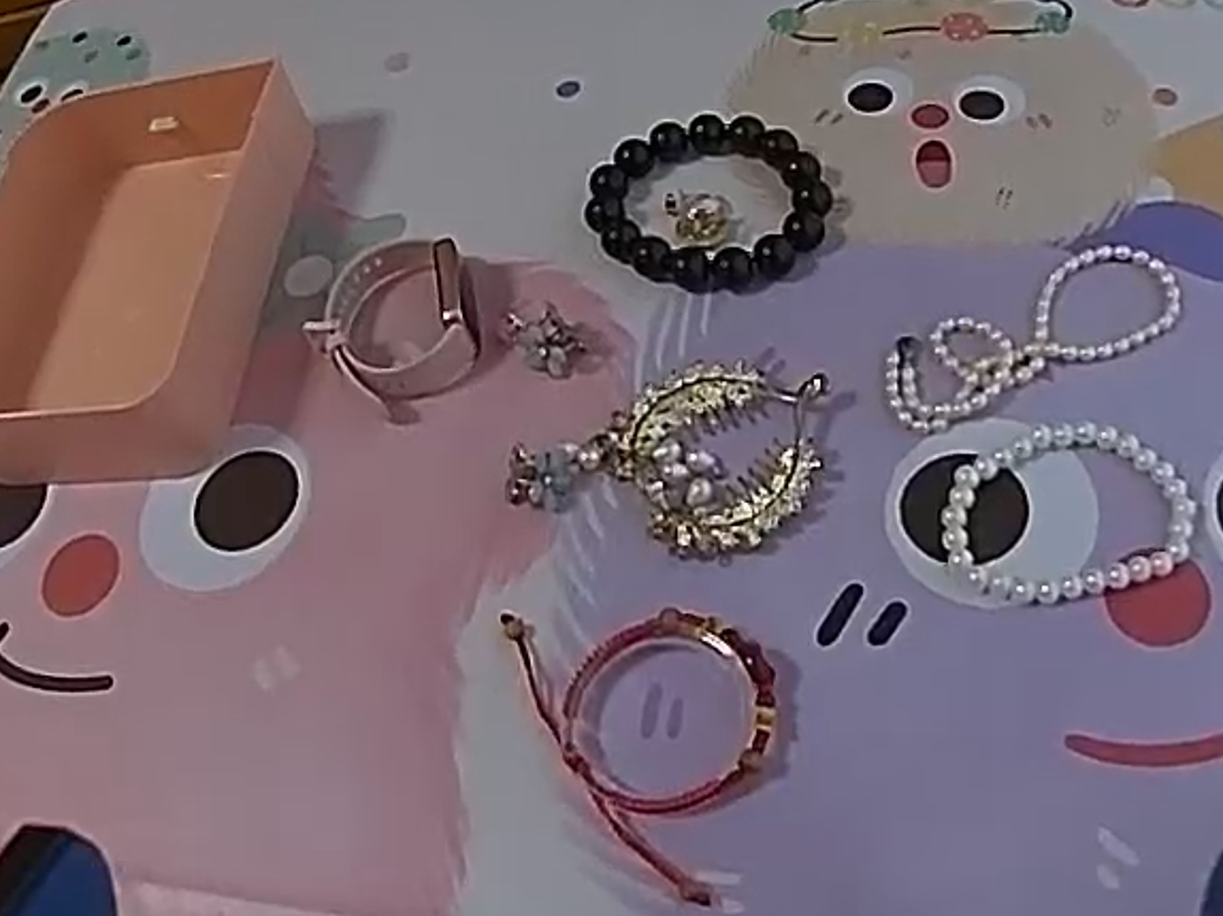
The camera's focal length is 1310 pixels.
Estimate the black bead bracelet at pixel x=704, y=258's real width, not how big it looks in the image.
Roughly 3.5 inches

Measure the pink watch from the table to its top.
Roughly 0.8 inches

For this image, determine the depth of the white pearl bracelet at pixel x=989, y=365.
Roughly 16.6 inches

